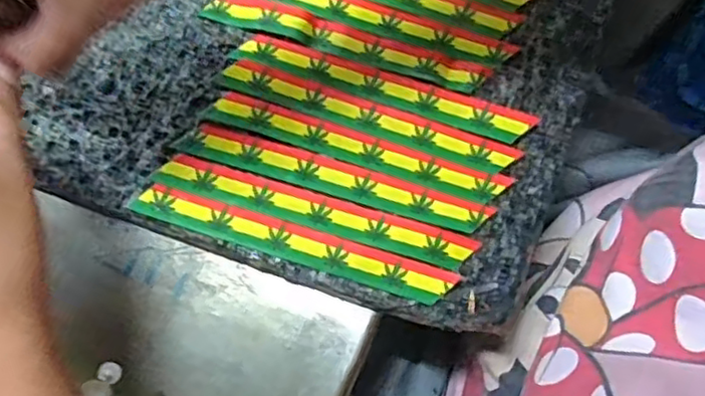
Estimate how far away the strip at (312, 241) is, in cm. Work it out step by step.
Edges: (135, 197), (447, 292)
Actual size ≈ 17.6 cm
Size in pixels = √((447 − 135)² + (292 − 197)²) = 326 px
Focal length ≈ 640 px
Distance from the camera = focal length × actual size ÷ size in pixels = 640 × 17.6 ÷ 326 = 34.6 cm
